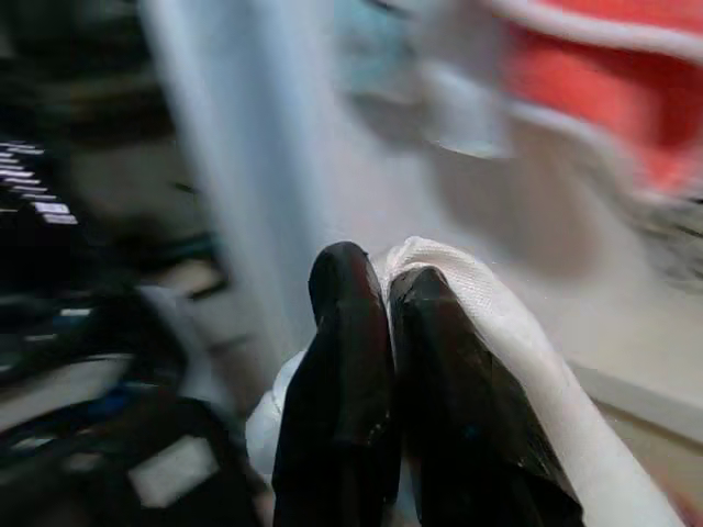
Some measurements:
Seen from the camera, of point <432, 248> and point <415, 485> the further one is point <432, 248>.
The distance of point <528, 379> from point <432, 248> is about 4 cm.
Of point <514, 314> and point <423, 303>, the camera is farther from point <514, 314>.
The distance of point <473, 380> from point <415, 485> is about 2 cm.
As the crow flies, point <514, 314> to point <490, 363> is 4 cm.
